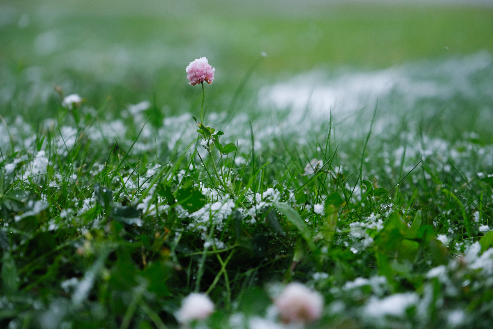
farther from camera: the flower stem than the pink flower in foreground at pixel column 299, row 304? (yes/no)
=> yes
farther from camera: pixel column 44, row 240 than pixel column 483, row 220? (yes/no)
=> no
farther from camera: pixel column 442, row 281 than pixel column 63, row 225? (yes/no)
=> no
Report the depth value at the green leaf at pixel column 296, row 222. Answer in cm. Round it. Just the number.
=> 27
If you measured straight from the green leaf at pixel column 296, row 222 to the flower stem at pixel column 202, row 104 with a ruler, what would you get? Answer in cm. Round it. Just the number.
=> 9
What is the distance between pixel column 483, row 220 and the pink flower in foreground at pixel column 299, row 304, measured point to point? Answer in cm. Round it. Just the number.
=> 21
